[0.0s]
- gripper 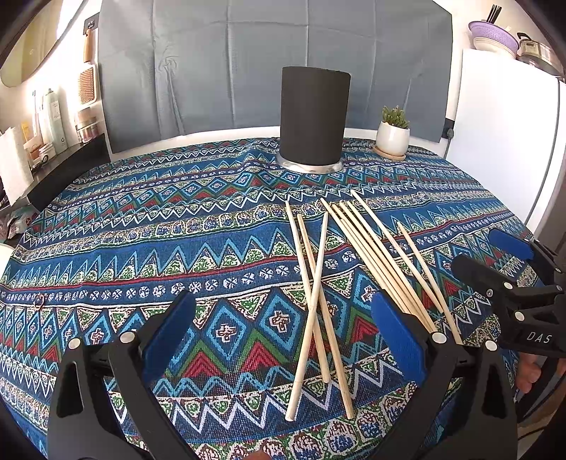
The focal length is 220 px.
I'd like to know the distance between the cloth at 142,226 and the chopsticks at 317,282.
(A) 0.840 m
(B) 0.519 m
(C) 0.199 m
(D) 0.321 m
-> C
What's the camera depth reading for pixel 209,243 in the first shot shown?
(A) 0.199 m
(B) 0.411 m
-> A
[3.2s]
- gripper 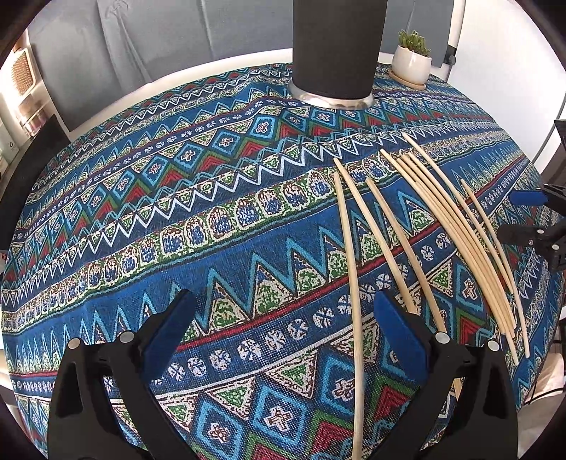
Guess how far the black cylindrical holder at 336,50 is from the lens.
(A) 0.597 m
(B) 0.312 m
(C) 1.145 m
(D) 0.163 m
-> D
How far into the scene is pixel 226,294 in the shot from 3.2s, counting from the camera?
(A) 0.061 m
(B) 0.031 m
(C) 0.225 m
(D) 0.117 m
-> D
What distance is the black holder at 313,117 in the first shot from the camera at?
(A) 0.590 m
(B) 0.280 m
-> B
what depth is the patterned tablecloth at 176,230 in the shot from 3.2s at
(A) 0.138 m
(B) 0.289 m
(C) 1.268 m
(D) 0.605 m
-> A
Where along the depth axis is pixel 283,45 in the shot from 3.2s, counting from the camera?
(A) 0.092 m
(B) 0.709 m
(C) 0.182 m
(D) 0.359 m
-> D
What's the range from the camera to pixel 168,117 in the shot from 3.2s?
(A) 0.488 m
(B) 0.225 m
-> B
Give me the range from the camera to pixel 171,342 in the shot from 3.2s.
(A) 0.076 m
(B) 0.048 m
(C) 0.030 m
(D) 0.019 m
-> A
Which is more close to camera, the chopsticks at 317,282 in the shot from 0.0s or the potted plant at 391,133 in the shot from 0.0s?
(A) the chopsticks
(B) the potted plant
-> A
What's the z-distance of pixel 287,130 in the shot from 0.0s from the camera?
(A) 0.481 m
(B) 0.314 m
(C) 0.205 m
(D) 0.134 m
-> B
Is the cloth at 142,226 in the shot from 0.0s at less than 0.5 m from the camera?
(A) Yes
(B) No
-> A
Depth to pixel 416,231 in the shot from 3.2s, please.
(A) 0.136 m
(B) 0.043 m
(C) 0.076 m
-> A
